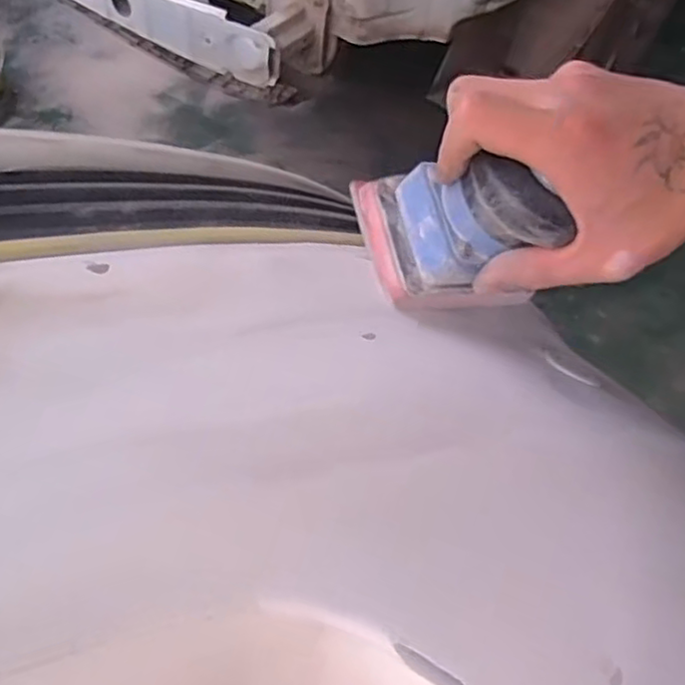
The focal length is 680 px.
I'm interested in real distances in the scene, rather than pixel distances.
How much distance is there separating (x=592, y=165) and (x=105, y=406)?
8.73 inches

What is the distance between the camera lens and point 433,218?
0.336 meters

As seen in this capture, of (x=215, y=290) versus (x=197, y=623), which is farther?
(x=215, y=290)

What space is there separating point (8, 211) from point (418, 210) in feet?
0.654

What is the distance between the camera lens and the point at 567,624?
26.4cm

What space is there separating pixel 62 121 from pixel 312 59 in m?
0.809

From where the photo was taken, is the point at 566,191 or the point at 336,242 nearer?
the point at 566,191

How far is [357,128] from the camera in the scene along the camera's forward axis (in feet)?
5.581

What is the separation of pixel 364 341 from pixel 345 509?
9.8 cm

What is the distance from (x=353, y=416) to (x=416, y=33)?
107.3 cm

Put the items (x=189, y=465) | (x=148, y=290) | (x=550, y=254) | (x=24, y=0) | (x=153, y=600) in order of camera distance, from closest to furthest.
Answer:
(x=153, y=600), (x=189, y=465), (x=148, y=290), (x=550, y=254), (x=24, y=0)

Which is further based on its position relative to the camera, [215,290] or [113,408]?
[215,290]

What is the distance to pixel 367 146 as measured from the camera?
66.85 inches

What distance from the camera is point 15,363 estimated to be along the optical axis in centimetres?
24.2

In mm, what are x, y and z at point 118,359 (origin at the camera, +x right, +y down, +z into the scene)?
(-87, 7, 256)

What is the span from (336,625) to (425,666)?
0.112ft

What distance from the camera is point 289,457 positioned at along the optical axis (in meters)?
0.240

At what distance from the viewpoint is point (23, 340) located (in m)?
0.250

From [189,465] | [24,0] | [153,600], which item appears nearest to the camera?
[153,600]

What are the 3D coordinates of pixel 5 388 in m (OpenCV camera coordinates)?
(-0.121, 0.017, 0.233)

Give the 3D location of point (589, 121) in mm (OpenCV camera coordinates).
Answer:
(103, -93, 291)

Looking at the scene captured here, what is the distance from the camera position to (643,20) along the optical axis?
66.45 inches

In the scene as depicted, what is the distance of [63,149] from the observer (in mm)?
416
